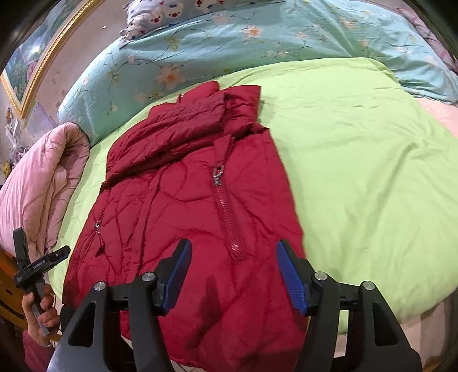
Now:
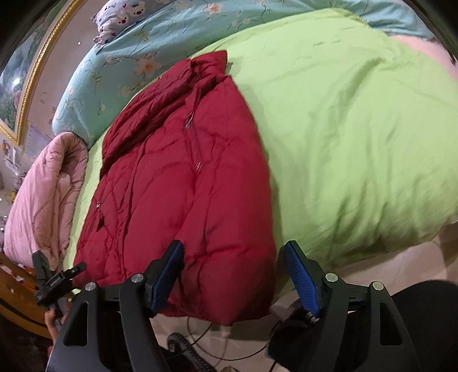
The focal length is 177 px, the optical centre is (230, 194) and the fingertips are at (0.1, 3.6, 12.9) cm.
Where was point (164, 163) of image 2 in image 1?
[190, 224]
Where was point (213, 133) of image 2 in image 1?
[253, 213]
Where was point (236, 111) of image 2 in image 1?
[280, 191]
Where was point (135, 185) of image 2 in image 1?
[148, 231]
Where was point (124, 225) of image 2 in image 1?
[132, 269]
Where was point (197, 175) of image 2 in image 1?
[233, 262]
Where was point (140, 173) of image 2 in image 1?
[155, 219]
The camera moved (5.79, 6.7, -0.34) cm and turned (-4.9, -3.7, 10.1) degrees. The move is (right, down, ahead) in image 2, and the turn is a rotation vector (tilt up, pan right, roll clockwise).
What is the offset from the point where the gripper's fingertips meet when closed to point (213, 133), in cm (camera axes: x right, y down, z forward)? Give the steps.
Match in image 1: (253, 213)
Lens distortion: small
Without the rotation = (253, 213) rotated by (4.9, 3.7, -10.1) degrees = (266, 193)
Disparity in y = 193 − 133 = 60 px
Pixels from centre = 193 − 194 = -1 px
Depth = (focal length × move down − pixels from centre × move ahead) / disparity = (177 × 6.7 − (-1) × (-0.34)) / 60 = (1185.9 − 0.34) / 60 = 1185.56 / 60 = 19.8 cm
Right of the camera ≈ -2.1 cm
Down from the camera ≈ -7.1 cm
From the fingertips = (right, down, depth) − fingertips = (-2.1, -7.1, 19.8) − (0.1, 3.6, 12.9) = (-2.2, -10.7, 6.9) cm
Between the fingers? no
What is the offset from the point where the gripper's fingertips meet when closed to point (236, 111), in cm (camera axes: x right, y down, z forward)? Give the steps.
Match in image 1: (280, 191)
Lens distortion: too large to triangulate
Depth by eye ≈ 18.9 cm
Right of the camera ≈ 0.6 cm
Down from the camera ≈ -9.7 cm
From the fingertips = (right, down, depth) − fingertips = (0.6, -9.7, 18.9) − (0.1, 3.6, 12.9) = (0.5, -13.3, 6.0) cm
Between the fingers? no
